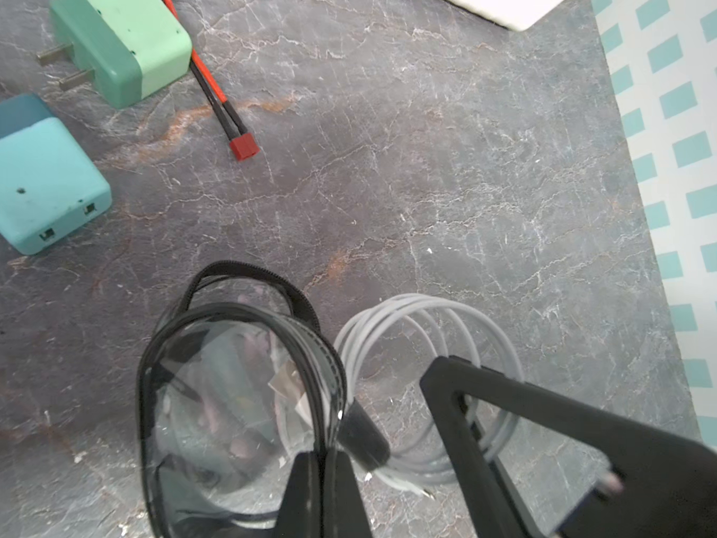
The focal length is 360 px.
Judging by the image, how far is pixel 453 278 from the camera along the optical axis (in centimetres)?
26.9

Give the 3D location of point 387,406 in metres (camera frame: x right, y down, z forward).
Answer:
(0.016, 0.077, 0.217)

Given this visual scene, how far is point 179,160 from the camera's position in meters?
0.177

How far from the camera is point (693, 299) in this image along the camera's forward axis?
466mm

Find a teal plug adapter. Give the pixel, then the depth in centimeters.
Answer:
(24, 184), 11.9 centimeters

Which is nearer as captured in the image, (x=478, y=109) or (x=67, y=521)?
(x=67, y=521)

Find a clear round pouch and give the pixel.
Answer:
[233,393]

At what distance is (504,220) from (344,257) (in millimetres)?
163

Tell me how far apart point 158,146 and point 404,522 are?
23.7cm

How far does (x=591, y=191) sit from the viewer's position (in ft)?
1.328

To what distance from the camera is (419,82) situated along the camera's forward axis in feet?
0.961

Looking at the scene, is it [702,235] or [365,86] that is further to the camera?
[702,235]

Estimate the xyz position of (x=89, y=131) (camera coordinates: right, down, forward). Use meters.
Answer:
(-0.129, -0.062, 0.156)

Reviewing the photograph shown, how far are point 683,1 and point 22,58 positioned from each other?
0.670m

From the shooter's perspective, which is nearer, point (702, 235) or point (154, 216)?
point (154, 216)

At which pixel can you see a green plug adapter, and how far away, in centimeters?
(120,38), 14.7 centimeters

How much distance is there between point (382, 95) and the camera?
10.54 inches

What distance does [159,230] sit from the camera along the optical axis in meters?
0.165

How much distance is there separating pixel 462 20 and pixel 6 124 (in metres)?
0.356

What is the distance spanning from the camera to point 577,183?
0.395 metres
